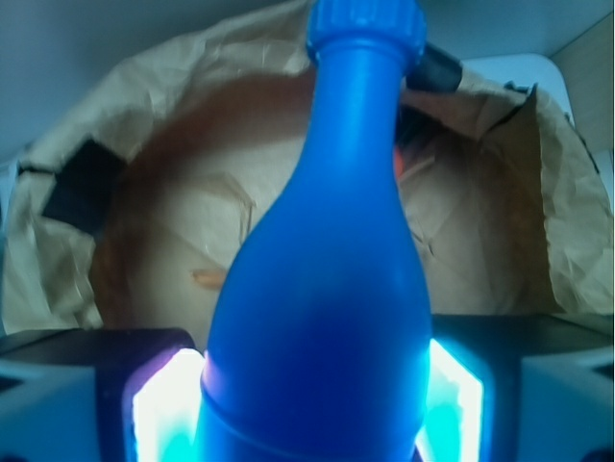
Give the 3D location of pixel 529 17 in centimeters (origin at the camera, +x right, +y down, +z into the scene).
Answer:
(13.4, -12.3, 15.9)

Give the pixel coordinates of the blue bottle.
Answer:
(323,289)

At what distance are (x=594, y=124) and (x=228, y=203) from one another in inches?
9.44

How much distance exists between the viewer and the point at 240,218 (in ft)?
0.697

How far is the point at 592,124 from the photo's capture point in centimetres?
17.8

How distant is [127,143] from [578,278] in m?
0.194

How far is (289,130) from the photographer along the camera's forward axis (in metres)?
0.200

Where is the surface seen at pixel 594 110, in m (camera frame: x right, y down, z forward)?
(0.187, -0.077, 0.173)

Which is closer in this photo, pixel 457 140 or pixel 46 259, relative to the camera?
pixel 46 259

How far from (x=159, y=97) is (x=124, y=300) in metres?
0.141

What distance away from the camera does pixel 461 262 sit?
201 mm

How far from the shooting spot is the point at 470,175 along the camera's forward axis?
0.196 meters

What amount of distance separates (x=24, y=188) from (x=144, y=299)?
0.115 m

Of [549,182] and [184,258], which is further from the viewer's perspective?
[184,258]

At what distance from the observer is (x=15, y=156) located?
0.219 meters

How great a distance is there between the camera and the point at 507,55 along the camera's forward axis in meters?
0.193

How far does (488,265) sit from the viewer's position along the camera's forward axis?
19.7cm
